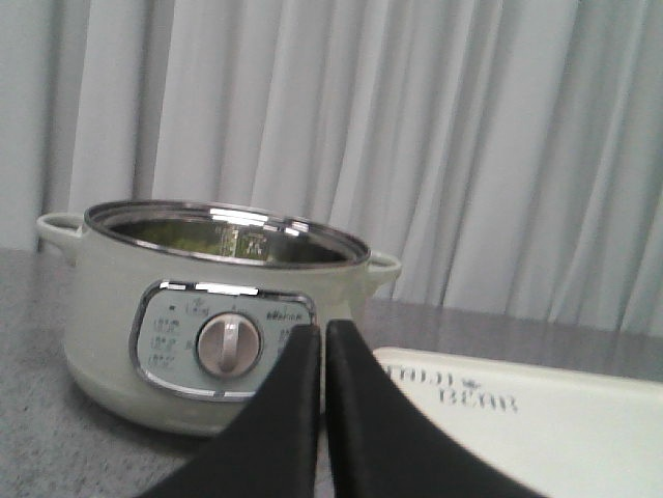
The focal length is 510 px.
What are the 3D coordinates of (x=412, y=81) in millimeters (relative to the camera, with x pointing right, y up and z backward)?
(141, 219, -779)

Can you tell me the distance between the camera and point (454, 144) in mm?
793

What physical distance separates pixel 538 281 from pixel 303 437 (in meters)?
0.86

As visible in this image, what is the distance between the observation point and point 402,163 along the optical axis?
0.80 metres

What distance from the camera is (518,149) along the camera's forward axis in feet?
2.59

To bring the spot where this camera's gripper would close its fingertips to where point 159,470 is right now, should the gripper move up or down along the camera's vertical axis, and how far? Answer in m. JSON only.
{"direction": "down", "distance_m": 0.126}

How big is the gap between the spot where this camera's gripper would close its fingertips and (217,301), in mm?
217

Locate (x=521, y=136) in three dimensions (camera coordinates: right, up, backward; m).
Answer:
(0.308, 0.137, -0.786)

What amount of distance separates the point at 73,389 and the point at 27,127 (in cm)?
47.9

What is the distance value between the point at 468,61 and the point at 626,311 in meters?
0.49

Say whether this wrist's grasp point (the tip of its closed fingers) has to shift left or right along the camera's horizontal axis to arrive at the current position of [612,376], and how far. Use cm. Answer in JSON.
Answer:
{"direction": "right", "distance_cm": 36.4}

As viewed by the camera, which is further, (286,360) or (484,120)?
(484,120)

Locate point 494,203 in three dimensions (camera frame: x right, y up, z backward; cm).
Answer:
(27.3, 3.5, -80.3)

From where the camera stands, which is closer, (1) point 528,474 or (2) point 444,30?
(1) point 528,474

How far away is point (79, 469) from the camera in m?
0.32

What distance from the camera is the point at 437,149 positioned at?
77.3 cm

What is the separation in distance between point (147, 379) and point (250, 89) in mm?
526

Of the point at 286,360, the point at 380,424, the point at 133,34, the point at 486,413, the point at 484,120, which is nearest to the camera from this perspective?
the point at 380,424

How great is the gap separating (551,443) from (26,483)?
39.5 cm

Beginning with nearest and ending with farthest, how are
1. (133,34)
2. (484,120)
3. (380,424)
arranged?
(380,424), (133,34), (484,120)

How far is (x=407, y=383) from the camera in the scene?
50.6cm

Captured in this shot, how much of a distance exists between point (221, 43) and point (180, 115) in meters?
0.12

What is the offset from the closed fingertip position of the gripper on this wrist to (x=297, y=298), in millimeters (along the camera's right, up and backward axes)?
(-15, -19, -226)

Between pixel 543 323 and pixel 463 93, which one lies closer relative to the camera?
pixel 463 93

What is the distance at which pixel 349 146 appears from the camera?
0.77 metres

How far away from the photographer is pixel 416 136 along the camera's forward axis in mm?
788

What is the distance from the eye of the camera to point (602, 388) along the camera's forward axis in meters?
0.57
